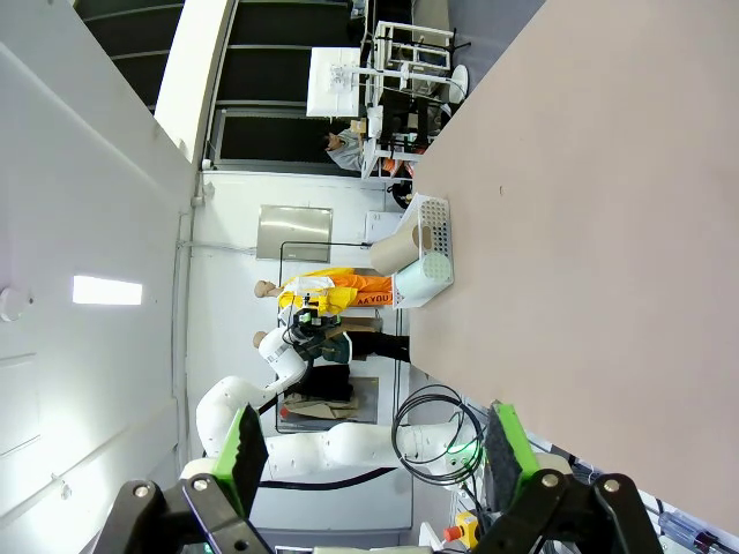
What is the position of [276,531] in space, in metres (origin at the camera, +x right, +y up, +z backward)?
(-1.016, -2.580, -3.979)

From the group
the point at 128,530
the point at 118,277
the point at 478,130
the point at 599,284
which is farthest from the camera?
the point at 118,277

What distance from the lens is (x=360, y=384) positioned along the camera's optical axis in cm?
426.8

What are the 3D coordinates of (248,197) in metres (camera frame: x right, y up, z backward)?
(-1.318, 1.039, -4.357)

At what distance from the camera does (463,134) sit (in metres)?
0.81

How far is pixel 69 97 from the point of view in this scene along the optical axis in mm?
1758

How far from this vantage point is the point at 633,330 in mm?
345

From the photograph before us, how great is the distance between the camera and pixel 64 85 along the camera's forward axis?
1.67 m

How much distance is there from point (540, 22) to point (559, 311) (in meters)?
0.41

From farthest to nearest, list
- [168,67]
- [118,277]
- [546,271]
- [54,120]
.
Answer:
[168,67] → [118,277] → [54,120] → [546,271]

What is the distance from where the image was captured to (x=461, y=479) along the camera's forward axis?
34.86 inches

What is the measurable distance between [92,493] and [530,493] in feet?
9.97

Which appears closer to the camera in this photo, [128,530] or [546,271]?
[128,530]

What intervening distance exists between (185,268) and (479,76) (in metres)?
3.36

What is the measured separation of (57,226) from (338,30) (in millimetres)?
3957

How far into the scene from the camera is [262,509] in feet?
13.00

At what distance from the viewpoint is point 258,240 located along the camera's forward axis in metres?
4.36

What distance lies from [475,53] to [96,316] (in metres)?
3.33

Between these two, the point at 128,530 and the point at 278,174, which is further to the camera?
the point at 278,174

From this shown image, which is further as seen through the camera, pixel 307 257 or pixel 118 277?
pixel 307 257

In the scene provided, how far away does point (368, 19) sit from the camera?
13.233 feet

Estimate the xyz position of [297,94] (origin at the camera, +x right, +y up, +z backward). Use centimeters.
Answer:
(-83.3, 228.0, -438.4)

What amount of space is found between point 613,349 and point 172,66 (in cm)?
490.4
